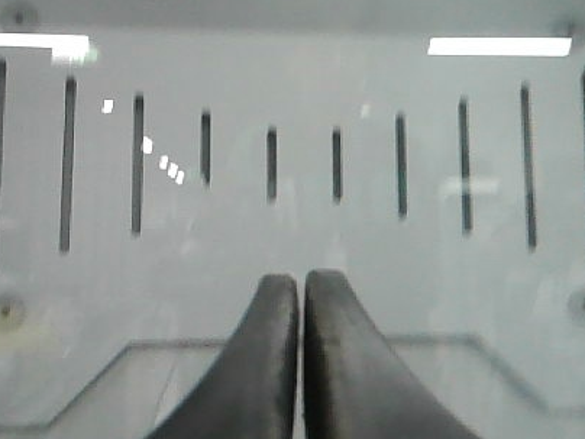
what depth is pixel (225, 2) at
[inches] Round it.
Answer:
About 42 in.
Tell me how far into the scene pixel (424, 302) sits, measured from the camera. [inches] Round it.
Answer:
Depth: 43 in.
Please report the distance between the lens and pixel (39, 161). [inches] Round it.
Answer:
Roughly 41 in from the viewpoint.
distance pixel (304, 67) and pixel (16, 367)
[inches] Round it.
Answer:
roughly 24 in
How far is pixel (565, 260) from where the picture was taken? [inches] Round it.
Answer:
The depth is 43 in.
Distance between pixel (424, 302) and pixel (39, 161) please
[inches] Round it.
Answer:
About 24 in.
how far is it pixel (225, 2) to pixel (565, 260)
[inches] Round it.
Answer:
I get 26 in.
